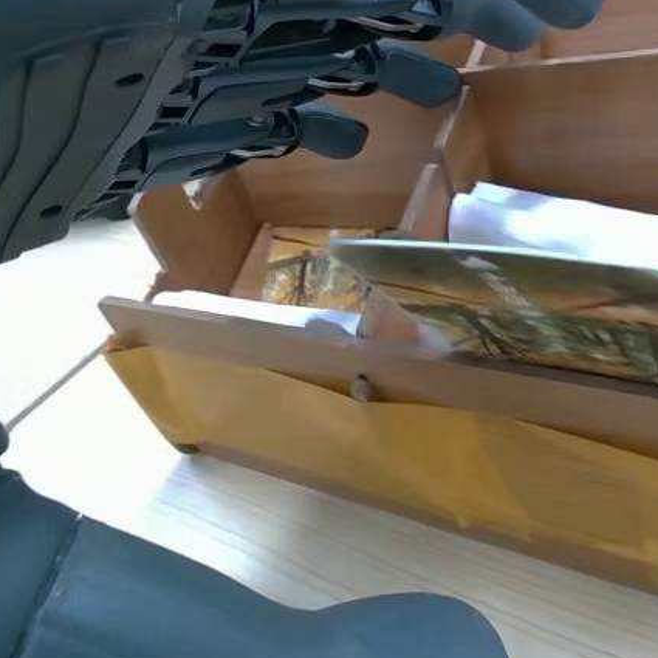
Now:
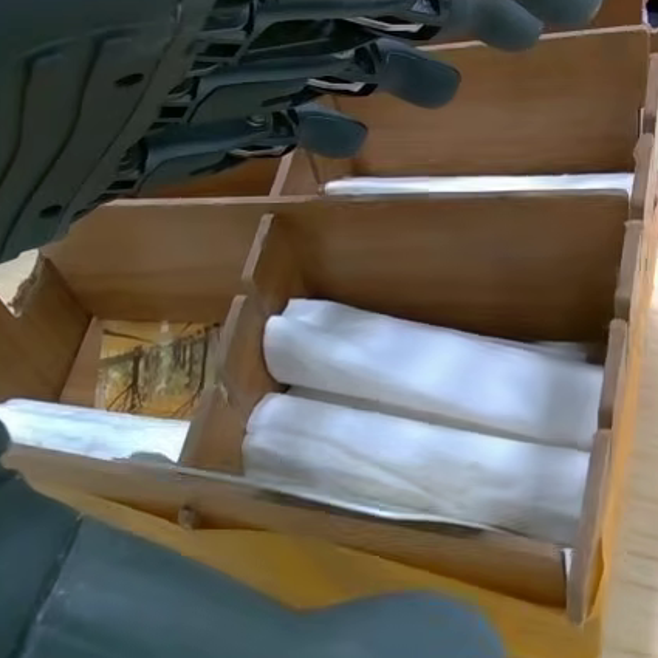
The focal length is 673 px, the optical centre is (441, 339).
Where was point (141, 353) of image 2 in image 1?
[309, 257]
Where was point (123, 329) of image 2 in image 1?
[292, 234]
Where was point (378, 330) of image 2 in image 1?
[577, 209]
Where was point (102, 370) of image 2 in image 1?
[270, 273]
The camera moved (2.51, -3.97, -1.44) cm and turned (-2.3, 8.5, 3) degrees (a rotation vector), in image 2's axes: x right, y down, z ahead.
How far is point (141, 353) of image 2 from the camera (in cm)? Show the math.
Same point in image 1: (309, 257)
Lens distortion: small
Corrected for the turn = (309, 257) rotated by (2.3, -8.5, -3) degrees = (195, 235)
Shift in y = 235 - 353 = -118 px
Pixels from centre = 235 - 339 = -104 px
Depth = (focal length * move down - pixels from centre * move ahead) / shift = (673 * (-3.97) - (-104) * (-1.44)) / (-118) = (-2671.81 - 149.76) / (-118) = -2821.57 / (-118) = 23.9 cm
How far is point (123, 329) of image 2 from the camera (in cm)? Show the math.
Same point in image 1: (292, 234)
Lens distortion: small
Corrected for the turn = (292, 234) rotated by (2.3, -8.5, -3) degrees = (175, 212)
Shift in y = 212 - 329 = -117 px
Pixels from centre = 212 - 339 = -127 px
Depth = (focal length * move down - pixels from centre * move ahead) / shift = (673 * (-3.97) - (-127) * (-1.44)) / (-117) = (-2671.81 - 182.88) / (-117) = -2854.69 / (-117) = 24.4 cm
